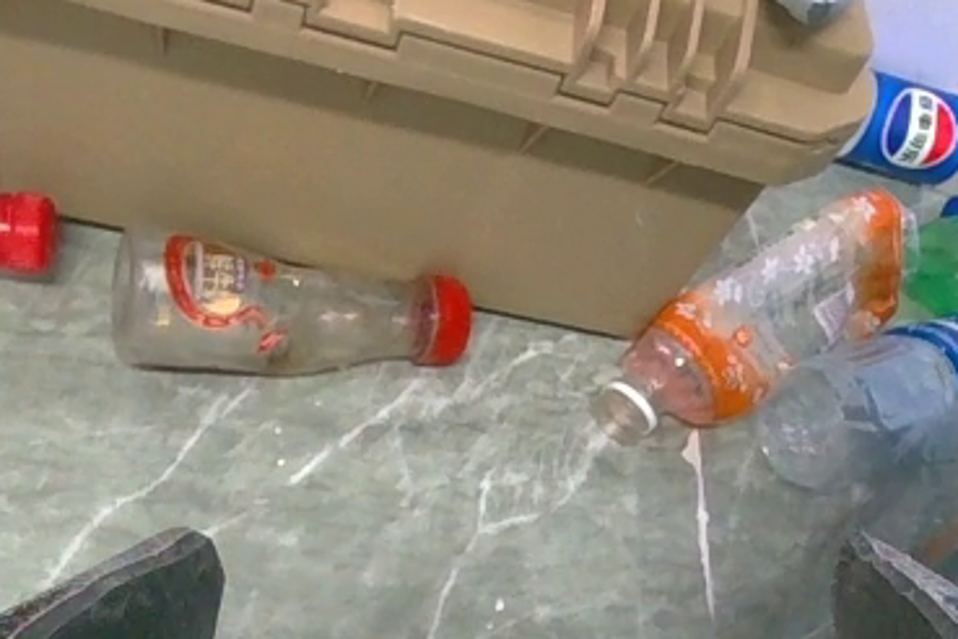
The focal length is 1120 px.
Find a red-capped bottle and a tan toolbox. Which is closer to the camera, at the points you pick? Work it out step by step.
Red-capped bottle: at (224, 310), depth ≈ 44.4 cm
Tan toolbox: at (292, 24), depth ≈ 37.1 cm
Compare the depths: 37.1 < 44.4
Answer: tan toolbox
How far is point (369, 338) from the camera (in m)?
0.494
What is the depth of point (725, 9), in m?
0.393
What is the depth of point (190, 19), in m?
0.368
